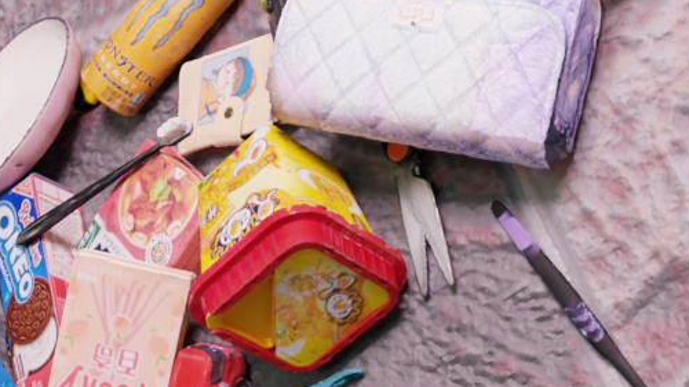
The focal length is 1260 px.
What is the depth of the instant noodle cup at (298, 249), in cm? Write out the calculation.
Edges: (203, 180), (356, 340)
Actual span parallel to the image plane: about 14.5 cm
Span in the image = sqrt((356 - 203)^2 + (340 - 180)^2) = 221 px
Distance from the camera = focal length * actual span / span in the image = 1260 * 14.5 / 221 = 82.7 cm
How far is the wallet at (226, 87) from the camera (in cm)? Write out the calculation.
Edges: (271, 34), (181, 154)
Actual span parallel to the image plane: about 11.3 cm
Span in the image = sqrt((271 - 181)^2 + (154 - 34)^2) = 150 px
Distance from the camera = focal length * actual span / span in the image = 1260 * 11.3 / 150 = 94.9 cm
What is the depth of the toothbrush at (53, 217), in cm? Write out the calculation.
Edges: (13, 244), (189, 122)
Actual span parallel to the image plane: about 16.2 cm
Span in the image = sqrt((189 - 13)^2 + (244 - 122)^2) = 214 px
Distance from the camera = focal length * actual span / span in the image = 1260 * 16.2 / 214 = 95.4 cm
